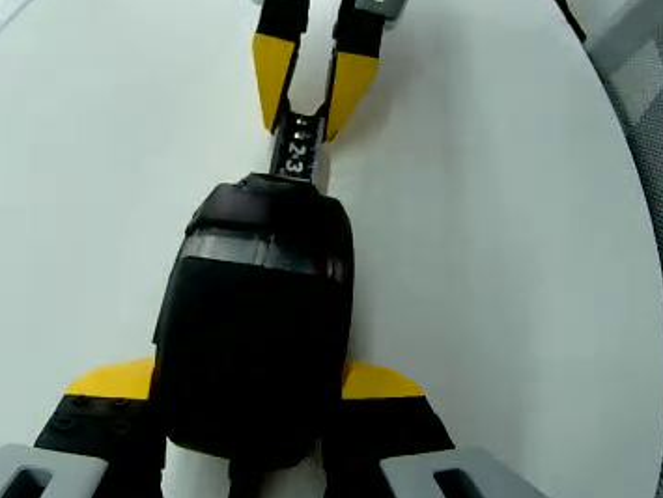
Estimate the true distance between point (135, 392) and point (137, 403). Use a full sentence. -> Going straight from point (135, 392) to point (137, 403) covers 5 mm.
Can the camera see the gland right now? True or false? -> false
